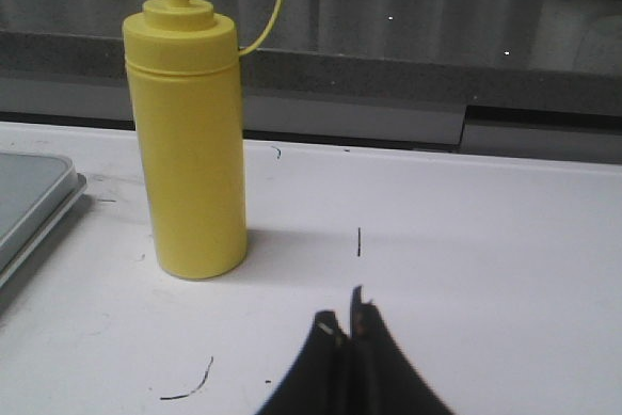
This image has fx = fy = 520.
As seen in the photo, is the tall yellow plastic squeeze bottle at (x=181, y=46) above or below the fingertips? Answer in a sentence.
The tall yellow plastic squeeze bottle at (x=181, y=46) appears above the fingertips in the photo.

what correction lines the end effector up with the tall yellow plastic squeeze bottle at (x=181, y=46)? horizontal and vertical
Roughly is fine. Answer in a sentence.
The sideways and vertical offset from the gripper's axis to the tall yellow plastic squeeze bottle is 85 mm to the left and 52 mm up.

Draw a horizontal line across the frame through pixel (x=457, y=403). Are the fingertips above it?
Yes.

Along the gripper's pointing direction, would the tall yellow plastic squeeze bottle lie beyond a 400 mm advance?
No

